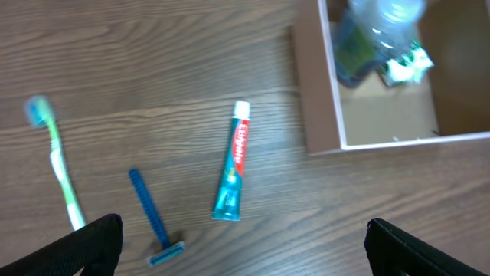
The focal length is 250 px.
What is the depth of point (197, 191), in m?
0.311
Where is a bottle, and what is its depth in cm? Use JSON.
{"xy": [375, 34], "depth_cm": 23.7}
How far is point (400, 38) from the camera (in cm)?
23.6
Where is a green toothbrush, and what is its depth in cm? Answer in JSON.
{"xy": [40, 113], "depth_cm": 30.0}
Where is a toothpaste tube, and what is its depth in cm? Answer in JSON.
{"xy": [227, 207], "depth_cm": 30.0}
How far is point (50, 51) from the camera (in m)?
0.325
